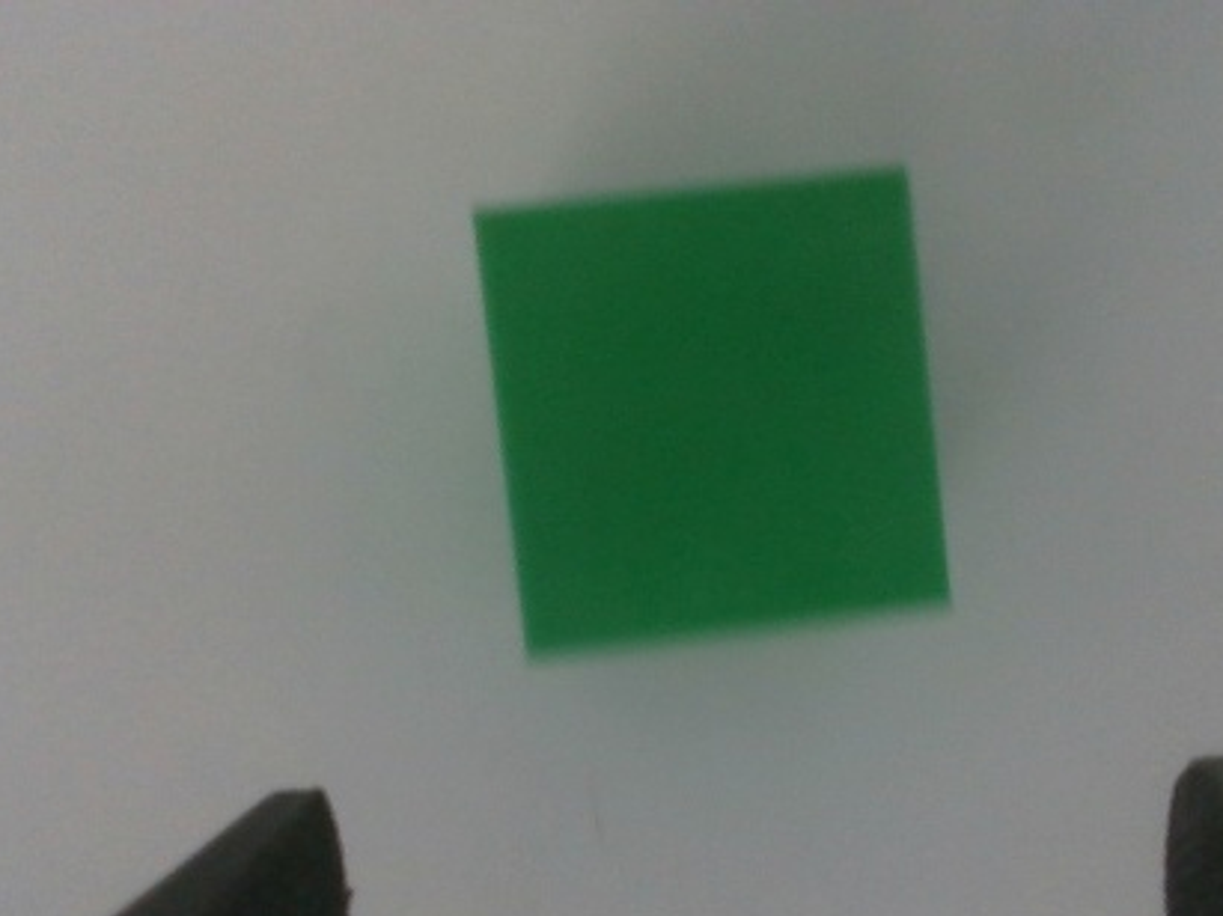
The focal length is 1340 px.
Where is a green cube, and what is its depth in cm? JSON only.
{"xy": [703, 310], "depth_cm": 14.8}
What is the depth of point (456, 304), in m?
0.197
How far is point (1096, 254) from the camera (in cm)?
20.6
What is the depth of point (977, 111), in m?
0.204
